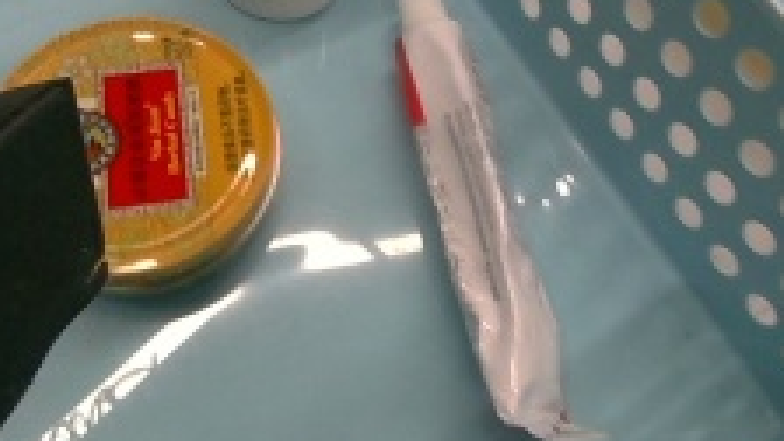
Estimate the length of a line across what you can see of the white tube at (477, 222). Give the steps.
Real size: about 1.8 cm
Edge pixels: (441, 236), (510, 211)
Size in the image = sqrt((510 - 441)^2 + (236 - 211)^2) = 73 px
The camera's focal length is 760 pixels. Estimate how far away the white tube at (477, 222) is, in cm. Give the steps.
Distance from the camera = focal length * real size / size in the image = 760 * 1.8 / 73 = 18.7 cm
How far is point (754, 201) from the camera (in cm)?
17.7
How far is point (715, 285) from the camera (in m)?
0.200
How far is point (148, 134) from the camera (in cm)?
18.3
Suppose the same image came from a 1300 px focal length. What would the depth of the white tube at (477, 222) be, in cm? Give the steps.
Distance from the camera = focal length * real size / size in the image = 1300 * 1.8 / 73 = 32.1 cm
